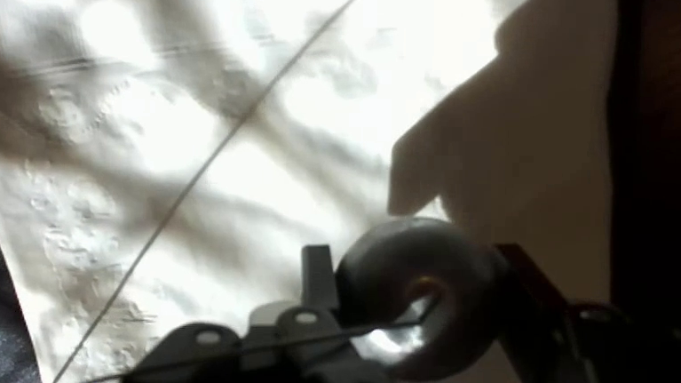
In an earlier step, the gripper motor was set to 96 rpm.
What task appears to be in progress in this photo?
A gripper appears to be handling a rounded object, although the purpose of the task is not clear.
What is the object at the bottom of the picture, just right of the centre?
It is a rounded, shiny, dark grey object with a bright reflection on it, though its exact identity is unclear.
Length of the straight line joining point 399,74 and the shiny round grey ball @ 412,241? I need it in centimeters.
4.7 cm
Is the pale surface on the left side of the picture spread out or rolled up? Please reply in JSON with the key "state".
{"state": "spread out"}
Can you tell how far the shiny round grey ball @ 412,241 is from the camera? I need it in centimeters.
14.8 cm
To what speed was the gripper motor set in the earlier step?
The gripper motor was set to 96 rpm.
